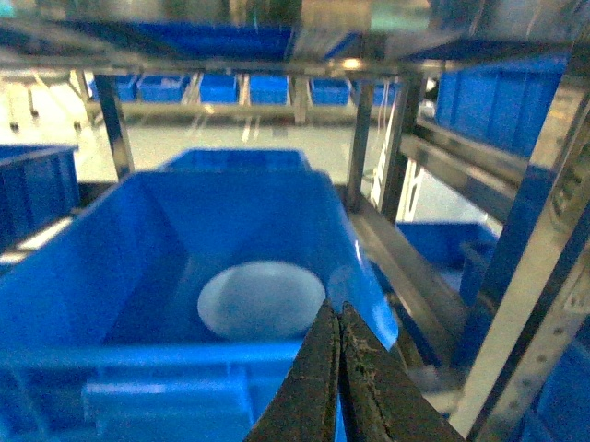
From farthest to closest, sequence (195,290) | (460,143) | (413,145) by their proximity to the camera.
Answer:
(413,145) > (460,143) > (195,290)

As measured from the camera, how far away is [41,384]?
24.3 cm

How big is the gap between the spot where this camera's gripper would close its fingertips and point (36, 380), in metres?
0.241

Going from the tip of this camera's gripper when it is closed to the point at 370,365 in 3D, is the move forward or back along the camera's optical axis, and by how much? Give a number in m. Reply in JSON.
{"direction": "back", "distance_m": 0.027}

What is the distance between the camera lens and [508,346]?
40.8cm

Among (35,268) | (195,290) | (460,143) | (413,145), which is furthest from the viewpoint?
(413,145)

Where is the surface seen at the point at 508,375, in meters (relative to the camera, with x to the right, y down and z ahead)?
(0.267, 0.186, 0.469)

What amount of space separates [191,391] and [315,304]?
1.016ft

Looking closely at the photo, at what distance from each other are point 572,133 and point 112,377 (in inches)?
15.06

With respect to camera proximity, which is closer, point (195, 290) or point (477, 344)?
point (477, 344)

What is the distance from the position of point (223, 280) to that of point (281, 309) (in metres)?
0.113

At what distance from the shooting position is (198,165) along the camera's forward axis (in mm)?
1072

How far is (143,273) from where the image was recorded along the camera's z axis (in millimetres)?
618

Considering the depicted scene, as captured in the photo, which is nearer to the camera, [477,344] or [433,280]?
[477,344]

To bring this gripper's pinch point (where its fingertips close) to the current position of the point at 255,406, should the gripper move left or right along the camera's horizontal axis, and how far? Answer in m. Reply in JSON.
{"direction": "left", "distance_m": 0.040}

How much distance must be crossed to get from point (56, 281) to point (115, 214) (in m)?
0.166

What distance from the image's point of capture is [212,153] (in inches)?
42.83

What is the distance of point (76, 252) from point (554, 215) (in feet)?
1.614

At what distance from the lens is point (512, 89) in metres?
0.741

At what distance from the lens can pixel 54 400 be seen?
251 mm

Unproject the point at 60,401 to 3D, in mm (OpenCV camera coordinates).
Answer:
(-163, 117, 251)

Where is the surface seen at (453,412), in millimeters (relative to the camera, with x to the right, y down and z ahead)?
(194, 232, 464)

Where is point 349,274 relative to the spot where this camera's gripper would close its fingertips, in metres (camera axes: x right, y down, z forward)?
(0.044, 0.025, 0.289)

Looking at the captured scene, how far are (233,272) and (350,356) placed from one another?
55.1 centimetres

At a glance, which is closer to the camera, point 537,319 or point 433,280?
point 537,319

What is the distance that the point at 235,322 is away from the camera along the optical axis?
1.733 feet

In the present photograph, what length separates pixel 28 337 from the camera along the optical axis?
33.4cm
